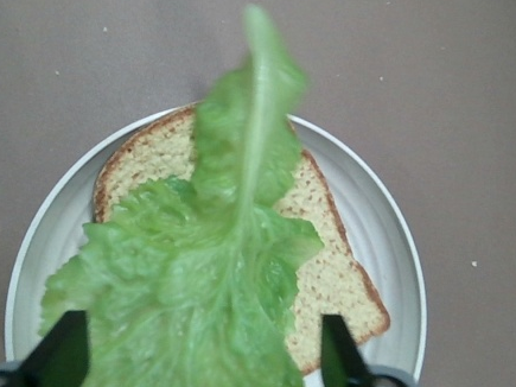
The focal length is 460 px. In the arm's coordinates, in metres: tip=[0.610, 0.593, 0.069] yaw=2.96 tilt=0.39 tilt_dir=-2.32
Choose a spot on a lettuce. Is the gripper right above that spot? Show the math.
Lettuce: pixel (185, 287)
Going straight down, the gripper lands at: (199, 322)
Gap right in the picture ≈ -0.005 m
Gap up in the picture ≈ 0.013 m
Picture right, in the arm's axes = (cos(yaw), sin(yaw)) = (cos(2.96), sin(2.96)) = (-0.984, 0.181)
Picture up, in the arm's axes = (-sin(yaw), cos(yaw)) = (-0.181, -0.984)
Move = gap right × picture right + gap up × picture up = -0.005 × (-0.984, 0.181) + 0.013 × (-0.181, -0.984) = (0.003, -0.014) m
Goal = tip + move = (0.610, 0.593) + (0.003, -0.014) = (0.613, 0.579) m
Length of the move = √(0.003² + (-0.014)²) = 0.014 m
Lined up (within 0.02 m)? 0.014 < 0.02, so yes
